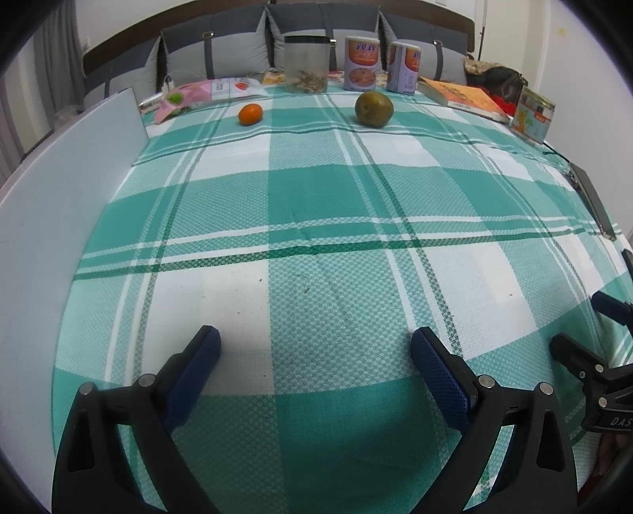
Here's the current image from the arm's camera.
Operator: If I'm looking through this camera, how far away is the spot at (336, 264)? Use inches.
Robot: About 5.5 inches from the camera.
Operator: Is the spot at (372, 325) nearer to the point the photo was taken from than the spot at (436, 209)?
Robot: Yes
Operator: How far back from the lens is the spot at (487, 352)? Use inches.
Robot: Roughly 4.0 inches.
Operator: Camera-to-spot at (501, 297) range? Use inches.
Robot: Its depth is about 4.8 inches.
Operator: Tell me how far it is between the spot at (436, 209) and the spot at (487, 352). Use inches.
Robot: It comes to 4.4 inches.
Operator: How far is the spot at (501, 297) away from the spot at (336, 264)? Use inches.
Robot: approx 4.4 inches
